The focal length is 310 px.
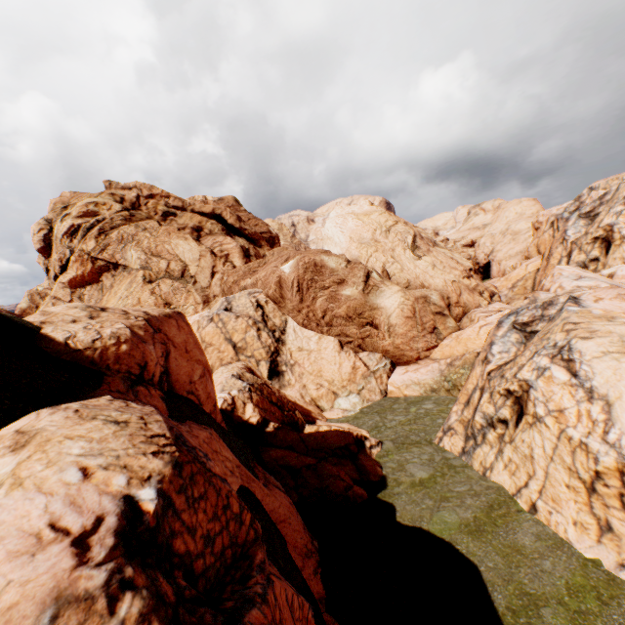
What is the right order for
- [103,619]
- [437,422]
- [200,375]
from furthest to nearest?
[437,422] > [200,375] > [103,619]

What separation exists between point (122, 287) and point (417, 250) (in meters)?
33.4

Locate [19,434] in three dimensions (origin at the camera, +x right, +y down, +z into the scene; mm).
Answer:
(-3285, 1361, 3498)

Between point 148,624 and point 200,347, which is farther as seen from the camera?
point 200,347

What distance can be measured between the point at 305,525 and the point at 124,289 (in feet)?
107

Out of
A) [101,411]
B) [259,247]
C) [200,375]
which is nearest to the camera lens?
[101,411]

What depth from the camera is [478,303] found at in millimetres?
34000

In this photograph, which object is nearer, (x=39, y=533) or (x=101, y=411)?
(x=39, y=533)

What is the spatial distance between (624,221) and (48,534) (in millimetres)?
38820

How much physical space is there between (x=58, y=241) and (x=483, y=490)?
149 feet

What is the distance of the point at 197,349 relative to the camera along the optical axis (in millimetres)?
11188

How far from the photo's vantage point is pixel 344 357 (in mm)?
28141

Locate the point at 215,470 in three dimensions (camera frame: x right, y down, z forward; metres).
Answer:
(-1.30, 2.11, 4.19)

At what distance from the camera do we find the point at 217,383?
19.3m

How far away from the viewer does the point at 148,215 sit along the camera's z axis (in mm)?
41781

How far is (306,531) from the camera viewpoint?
9672mm

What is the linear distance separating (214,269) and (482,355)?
107 feet

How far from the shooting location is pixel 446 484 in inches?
521

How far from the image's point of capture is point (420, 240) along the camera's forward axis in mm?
36750

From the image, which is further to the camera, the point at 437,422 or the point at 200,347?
the point at 437,422

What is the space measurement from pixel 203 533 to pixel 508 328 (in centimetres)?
1648

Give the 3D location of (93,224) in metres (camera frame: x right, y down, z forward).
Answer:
(-25.56, -10.30, 36.44)

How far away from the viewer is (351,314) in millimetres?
29406
